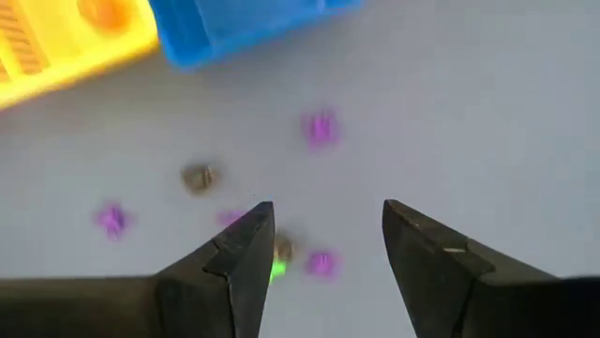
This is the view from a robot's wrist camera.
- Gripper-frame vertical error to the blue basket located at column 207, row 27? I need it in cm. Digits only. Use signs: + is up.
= 7
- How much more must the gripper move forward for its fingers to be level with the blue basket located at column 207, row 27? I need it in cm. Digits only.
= 13
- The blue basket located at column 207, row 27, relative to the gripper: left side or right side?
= left
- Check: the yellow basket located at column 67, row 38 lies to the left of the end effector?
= yes
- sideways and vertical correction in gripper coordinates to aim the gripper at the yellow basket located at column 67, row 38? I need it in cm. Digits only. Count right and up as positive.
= (-17, 7)
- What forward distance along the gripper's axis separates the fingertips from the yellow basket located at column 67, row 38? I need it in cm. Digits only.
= 13
